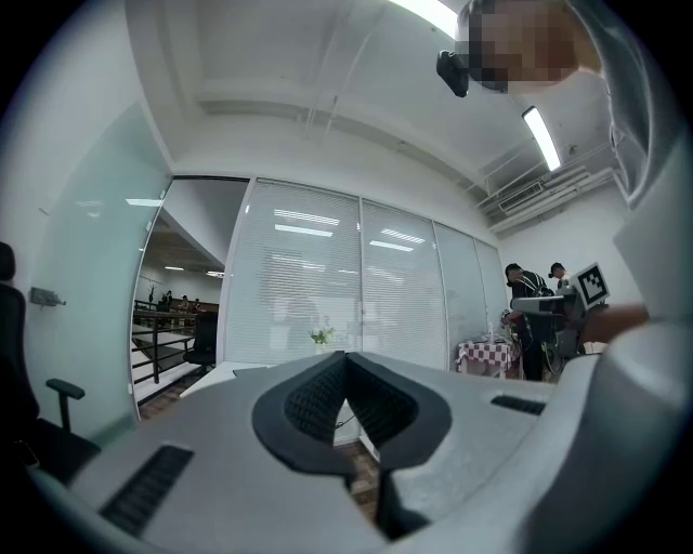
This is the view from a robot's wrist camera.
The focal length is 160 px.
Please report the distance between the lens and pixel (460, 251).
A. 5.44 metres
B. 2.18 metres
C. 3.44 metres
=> B
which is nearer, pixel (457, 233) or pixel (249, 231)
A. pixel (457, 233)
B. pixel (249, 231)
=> B
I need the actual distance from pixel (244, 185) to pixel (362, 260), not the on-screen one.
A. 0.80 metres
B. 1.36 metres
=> B
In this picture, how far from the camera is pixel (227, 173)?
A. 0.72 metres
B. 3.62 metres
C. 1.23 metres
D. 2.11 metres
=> C
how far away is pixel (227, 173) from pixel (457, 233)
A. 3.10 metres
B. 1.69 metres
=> A
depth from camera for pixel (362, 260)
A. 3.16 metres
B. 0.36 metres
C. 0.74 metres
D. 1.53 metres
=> D
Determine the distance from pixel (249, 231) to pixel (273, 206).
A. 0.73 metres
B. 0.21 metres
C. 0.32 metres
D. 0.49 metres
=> C
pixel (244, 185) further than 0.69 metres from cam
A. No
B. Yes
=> B
